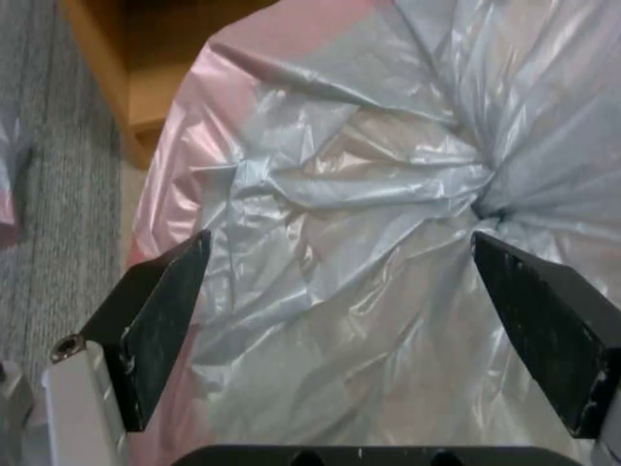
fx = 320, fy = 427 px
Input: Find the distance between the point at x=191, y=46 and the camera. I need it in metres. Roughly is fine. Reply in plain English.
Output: The range from the camera to the point at x=191, y=46 is 0.46 m.
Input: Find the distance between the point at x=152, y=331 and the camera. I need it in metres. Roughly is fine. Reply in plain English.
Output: The range from the camera to the point at x=152, y=331 is 0.08 m.
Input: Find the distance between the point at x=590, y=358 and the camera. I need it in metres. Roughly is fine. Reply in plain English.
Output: The range from the camera to the point at x=590, y=358 is 0.07 m.
